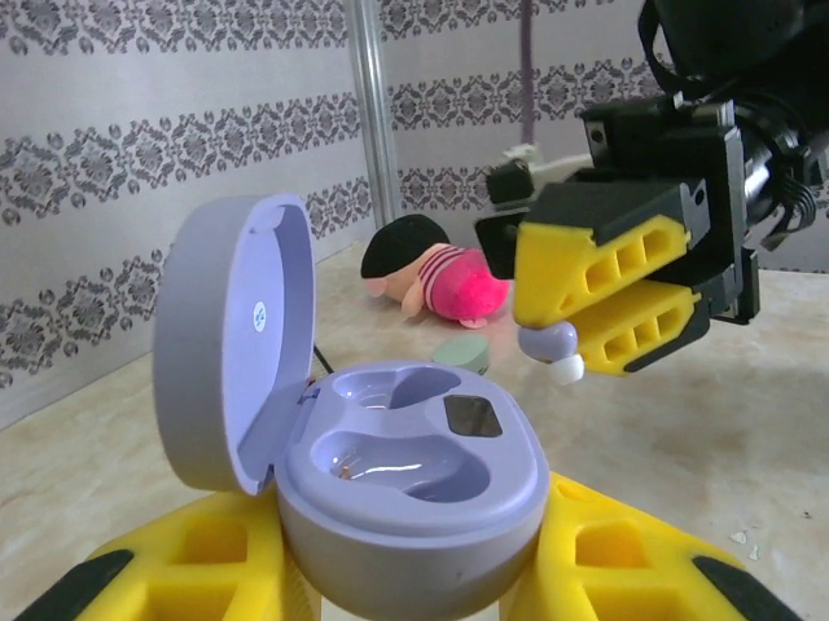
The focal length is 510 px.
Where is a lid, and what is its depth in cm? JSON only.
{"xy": [209, 285], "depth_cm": 5.4}
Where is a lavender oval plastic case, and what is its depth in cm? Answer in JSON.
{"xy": [407, 466], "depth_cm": 7.5}
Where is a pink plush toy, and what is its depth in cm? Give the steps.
Location: (412, 265)
Opposite edges: (409, 316), (454, 245)
Size in pixels = sqrt((454 - 409)^2 + (316 - 245)^2) = 84 px
Actual size ≈ 9.0 cm
Depth = focal length * actual size / size in pixels = 510 * 9.0 / 84 = 54.6 cm
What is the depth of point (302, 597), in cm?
7.0
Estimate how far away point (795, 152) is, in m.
0.209
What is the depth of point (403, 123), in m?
0.838
